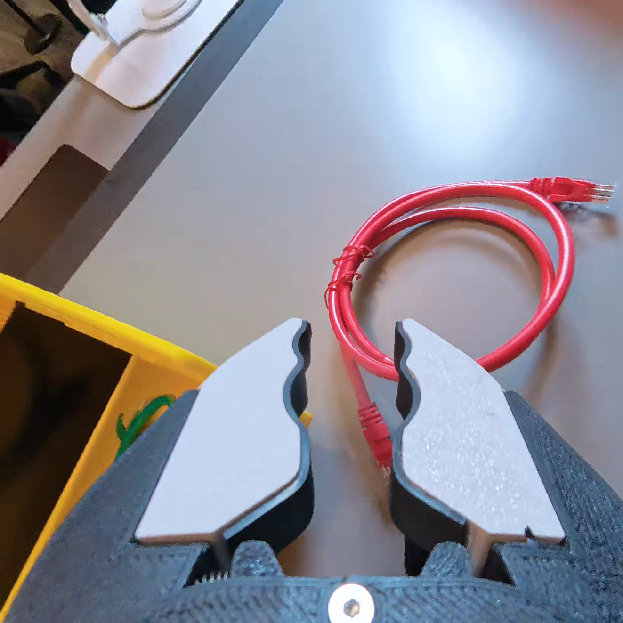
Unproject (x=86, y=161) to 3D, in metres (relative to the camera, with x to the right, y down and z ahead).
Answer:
(-0.199, -0.132, 0.388)

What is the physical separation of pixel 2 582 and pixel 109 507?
252 millimetres

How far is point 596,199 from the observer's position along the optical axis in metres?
0.18

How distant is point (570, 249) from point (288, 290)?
0.507ft

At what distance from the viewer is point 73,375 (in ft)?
0.79

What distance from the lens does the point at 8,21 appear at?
8.615ft

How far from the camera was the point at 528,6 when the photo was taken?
252mm

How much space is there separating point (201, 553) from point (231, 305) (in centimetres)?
20.7

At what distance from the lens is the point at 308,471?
0.236 feet

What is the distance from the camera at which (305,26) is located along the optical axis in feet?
1.10

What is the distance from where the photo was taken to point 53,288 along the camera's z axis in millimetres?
340

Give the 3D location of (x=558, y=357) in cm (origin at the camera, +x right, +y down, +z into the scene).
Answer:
(11.9, 2.3, 16.7)

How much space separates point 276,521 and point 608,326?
178 mm

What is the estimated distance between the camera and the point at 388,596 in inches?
1.82

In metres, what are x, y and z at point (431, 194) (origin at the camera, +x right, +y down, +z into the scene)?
(0.070, -0.065, 0.217)

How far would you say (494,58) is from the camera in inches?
9.72
